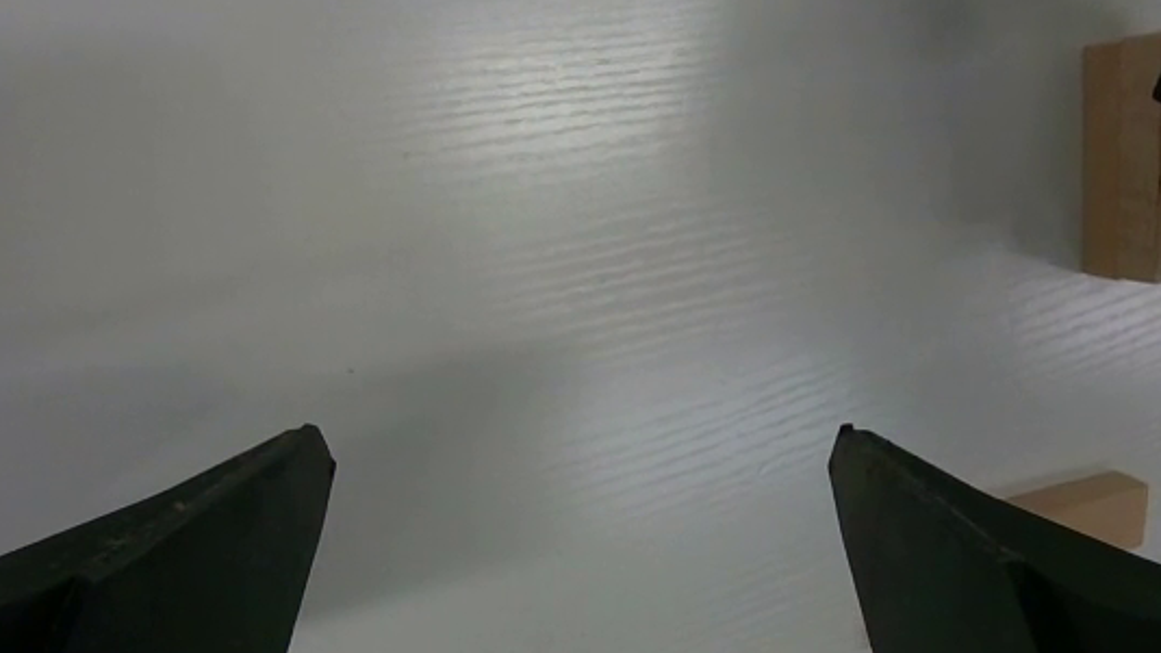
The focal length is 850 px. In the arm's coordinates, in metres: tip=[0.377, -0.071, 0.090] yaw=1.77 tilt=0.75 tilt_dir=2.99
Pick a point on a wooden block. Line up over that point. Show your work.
Wooden block: at (1123, 120)
Spot straight below the gripper: (493, 360)
Gap right in the image ≈ 0.193 m
Gap up in the image ≈ 0.064 m
Image right, in the arm's axes = (cos(yaw), sin(yaw)) = (cos(1.77), sin(1.77)) = (-0.198, 0.980)
Image up, in the arm's axes = (-sin(yaw), cos(yaw)) = (-0.980, -0.198)
Move = gap right · image right + gap up · image up = 0.193 · (-0.198, 0.980) + 0.064 · (-0.980, -0.198) = (-0.101, 0.176) m
Goal = tip + move = (0.377, -0.071) + (-0.101, 0.176) = (0.276, 0.105) m
Length of the move = √((-0.101)² + 0.176²) = 0.203 m
Lined up before moving (within 0.02 m)? 0.203 ≥ 0.02, so no
